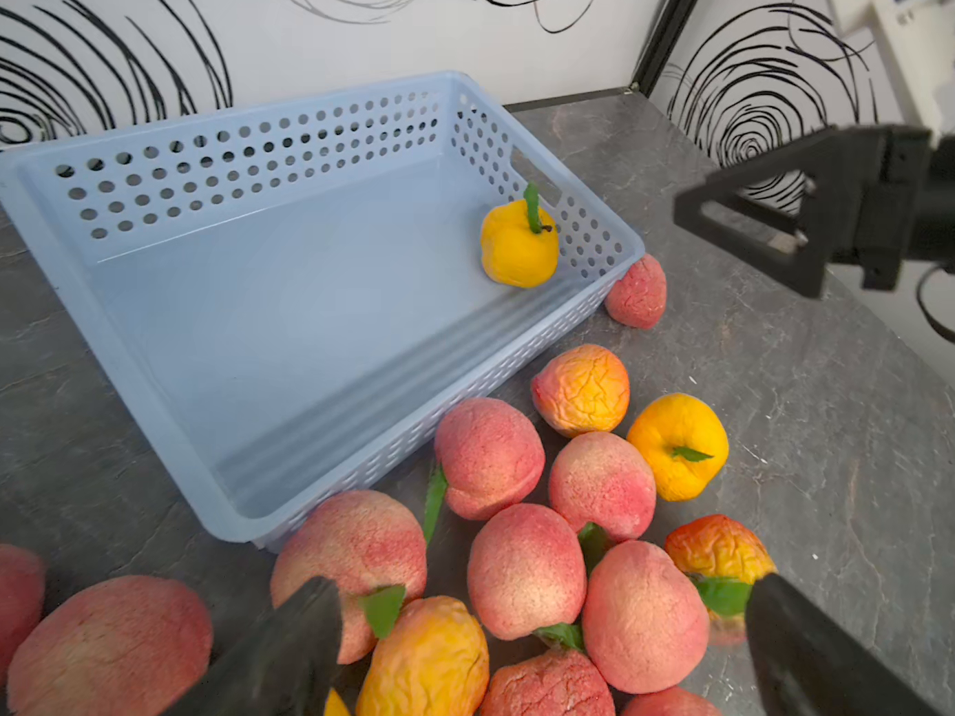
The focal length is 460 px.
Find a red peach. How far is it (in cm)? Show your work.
Pixel: (525, 564)
Endpoints: (468, 586), (581, 552)
Apparent size = sqrt((581 - 468)**2 + (586 - 552)**2) = 118 px
Physical size ~ 6.2 cm
Depth = focal length * physical size / apparent size = 460 * 6.2 / 118 = 24.2 cm
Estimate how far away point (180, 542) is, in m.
0.253
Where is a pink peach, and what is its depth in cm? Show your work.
Pixel: (644, 613)
Endpoints: (593, 661), (687, 578)
Apparent size = sqrt((687 - 593)**2 + (661 - 578)**2) = 125 px
Physical size ~ 6.5 cm
Depth = focal length * physical size / apparent size = 460 * 6.5 / 125 = 23.9 cm
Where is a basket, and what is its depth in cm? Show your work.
Pixel: (258, 246)
Endpoints: (105, 369), (510, 115)
Apparent size = sqrt((510 - 105)**2 + (369 - 115)**2) = 478 px
Physical size ~ 34.4 cm
Depth = focal length * physical size / apparent size = 460 * 34.4 / 478 = 33.1 cm
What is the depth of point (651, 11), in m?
0.711
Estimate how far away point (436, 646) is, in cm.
21.1
